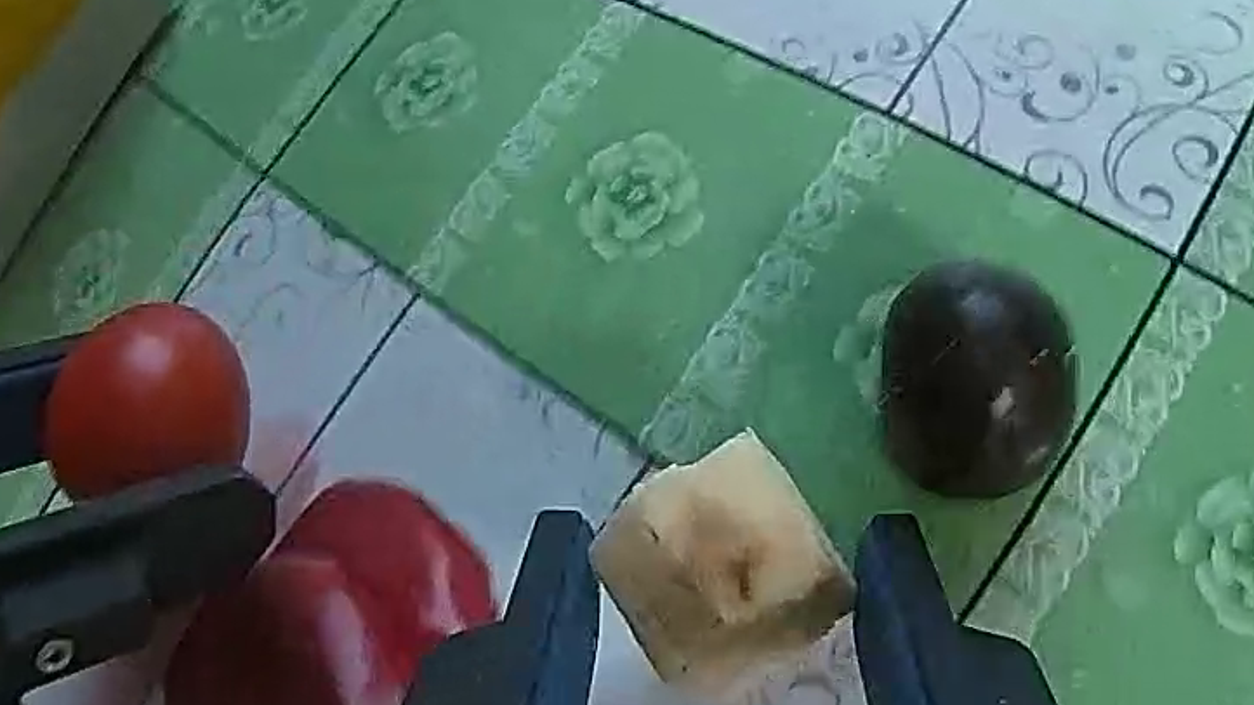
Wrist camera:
To grasp the pale cube, the gripper must open about 2.3 centimetres.
The pale cube at (725, 579) lies at a distance from the dark grape at (978, 375) of about 3.6 centimetres.
Along the camera's viewing axis, the pale cube is 10.7 centimetres out.
The distance between the lens and the dark grape is 11.6 centimetres.
